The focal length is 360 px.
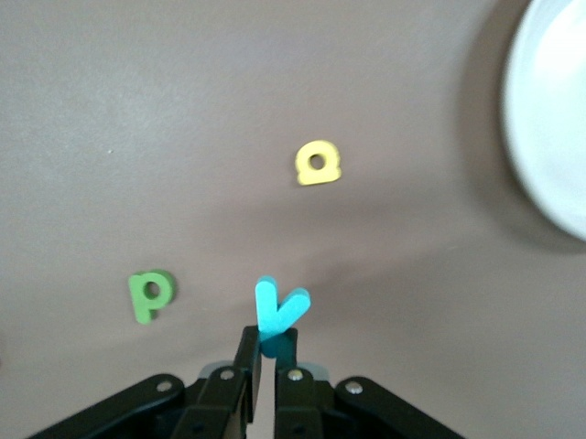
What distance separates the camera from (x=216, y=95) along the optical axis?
0.210 metres

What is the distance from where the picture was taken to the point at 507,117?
0.203 m

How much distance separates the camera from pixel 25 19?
0.637ft

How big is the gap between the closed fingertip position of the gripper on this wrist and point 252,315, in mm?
73

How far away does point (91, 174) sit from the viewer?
0.689 feet

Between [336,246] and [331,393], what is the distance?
4.91 inches

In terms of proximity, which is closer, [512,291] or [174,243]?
[174,243]

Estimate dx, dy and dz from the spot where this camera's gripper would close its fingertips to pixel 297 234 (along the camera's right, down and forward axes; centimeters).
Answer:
(1.2, -5.1, 6.4)

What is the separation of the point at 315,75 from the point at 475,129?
0.109 meters

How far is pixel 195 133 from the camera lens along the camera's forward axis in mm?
212

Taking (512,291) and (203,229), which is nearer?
(203,229)

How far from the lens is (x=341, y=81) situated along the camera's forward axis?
0.706 ft

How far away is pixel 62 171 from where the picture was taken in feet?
0.684

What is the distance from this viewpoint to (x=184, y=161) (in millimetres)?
214

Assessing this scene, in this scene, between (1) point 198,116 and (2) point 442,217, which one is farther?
(2) point 442,217

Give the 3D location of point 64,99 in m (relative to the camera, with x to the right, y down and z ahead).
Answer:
(-0.133, -0.070, 0.202)

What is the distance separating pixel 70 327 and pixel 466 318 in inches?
10.46

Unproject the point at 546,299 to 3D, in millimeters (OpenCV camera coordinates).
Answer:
(180, 57, 252)

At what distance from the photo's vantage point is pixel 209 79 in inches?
8.18

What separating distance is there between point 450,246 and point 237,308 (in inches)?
5.84

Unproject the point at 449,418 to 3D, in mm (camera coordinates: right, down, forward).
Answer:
(115, 147, 262)

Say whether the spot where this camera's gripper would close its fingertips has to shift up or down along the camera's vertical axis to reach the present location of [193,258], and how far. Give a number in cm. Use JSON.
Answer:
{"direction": "up", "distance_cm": 3.6}

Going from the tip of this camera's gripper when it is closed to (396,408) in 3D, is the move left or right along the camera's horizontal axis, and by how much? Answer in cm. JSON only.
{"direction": "right", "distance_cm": 4.0}

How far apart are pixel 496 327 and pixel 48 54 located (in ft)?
1.101

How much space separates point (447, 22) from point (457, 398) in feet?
0.847
